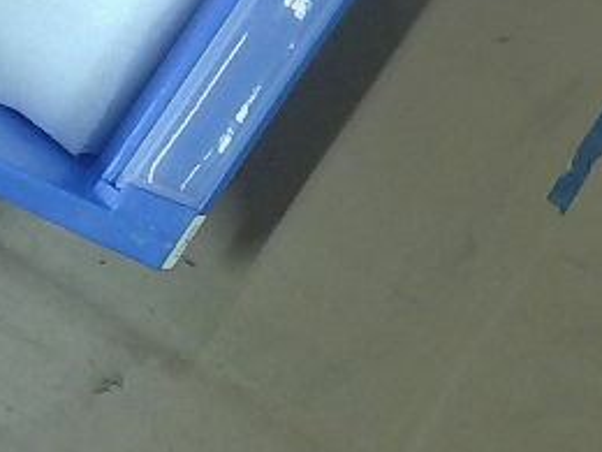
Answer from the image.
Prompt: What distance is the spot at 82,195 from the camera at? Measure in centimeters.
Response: ~39.0 cm

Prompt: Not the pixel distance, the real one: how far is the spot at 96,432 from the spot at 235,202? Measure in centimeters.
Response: ~11.4 cm

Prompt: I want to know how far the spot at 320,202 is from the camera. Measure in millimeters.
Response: ~451 mm

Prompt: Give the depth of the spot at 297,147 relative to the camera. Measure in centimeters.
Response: ~45.1 cm

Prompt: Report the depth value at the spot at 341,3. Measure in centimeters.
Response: ~40.2 cm

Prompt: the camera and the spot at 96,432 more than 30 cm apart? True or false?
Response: true

